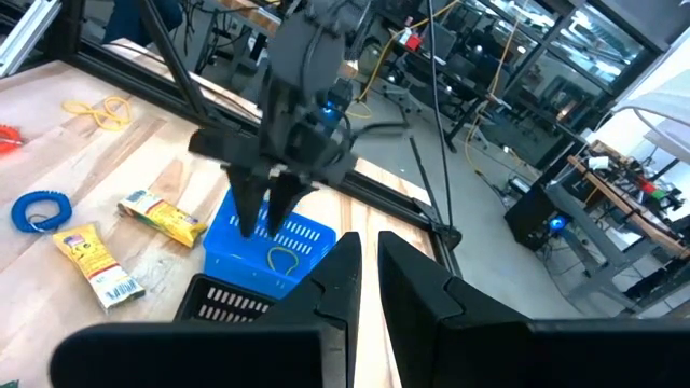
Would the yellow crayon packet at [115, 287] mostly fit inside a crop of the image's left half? yes
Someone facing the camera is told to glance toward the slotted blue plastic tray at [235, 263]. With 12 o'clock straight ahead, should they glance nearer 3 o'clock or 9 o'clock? 3 o'clock
